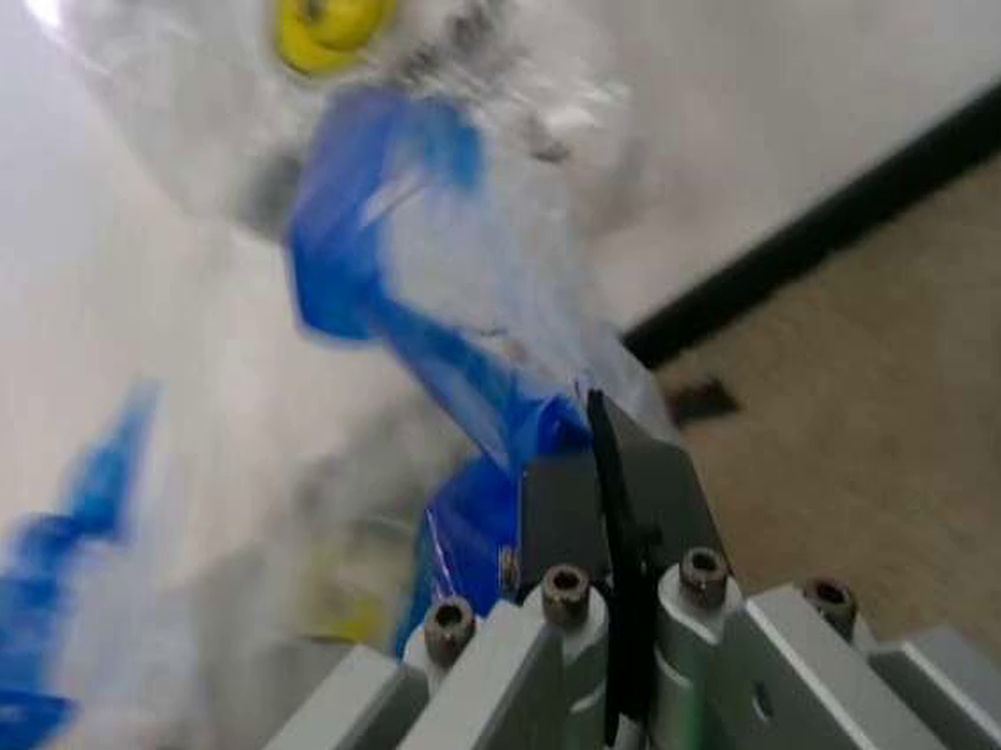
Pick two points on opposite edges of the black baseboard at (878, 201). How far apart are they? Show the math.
Actual span ~ 4.0 cm
Opposite edges: (863, 178), (888, 216)
Apparent span = sqrt((888 - 863)**2 + (216 - 178)**2) = 45 px
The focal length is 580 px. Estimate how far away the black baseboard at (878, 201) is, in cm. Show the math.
Distance from the camera = focal length * actual span / apparent span = 580 * 4.0 / 45 = 51.6 cm
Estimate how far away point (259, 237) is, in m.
0.435
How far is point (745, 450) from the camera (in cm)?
48.9
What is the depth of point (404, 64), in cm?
36.9
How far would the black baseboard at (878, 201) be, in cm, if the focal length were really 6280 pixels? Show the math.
Distance from the camera = focal length * actual span / apparent span = 6280 * 4.0 / 45 = 558.2 cm
